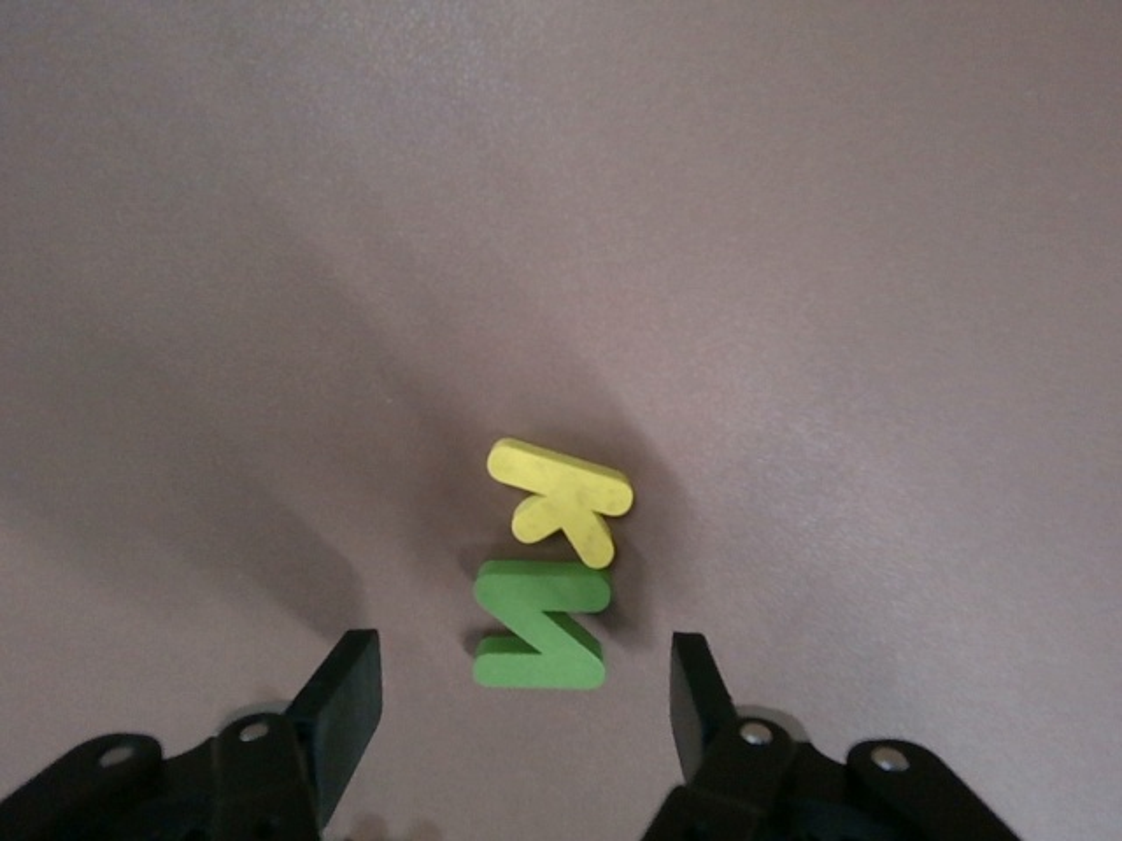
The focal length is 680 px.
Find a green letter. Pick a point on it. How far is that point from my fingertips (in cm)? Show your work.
Where the fingertips would meet: at (524, 684), depth ≈ 16.4 cm
Green letter: at (551, 652), depth ≈ 16.1 cm
Forward = object depth - fingertip depth = 16.1 - 16.4 = -0.3 cm
Right of the fingertips ≈ 0.7 cm
Down from the fingertips ≈ -0.9 cm
Total distance = √(forward² + right² + down²) = √((-0.3)² + 0.7² + (-0.9)²) = 1.2 cm
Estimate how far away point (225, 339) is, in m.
0.151
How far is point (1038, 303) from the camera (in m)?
0.154
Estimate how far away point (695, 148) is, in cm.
14.5
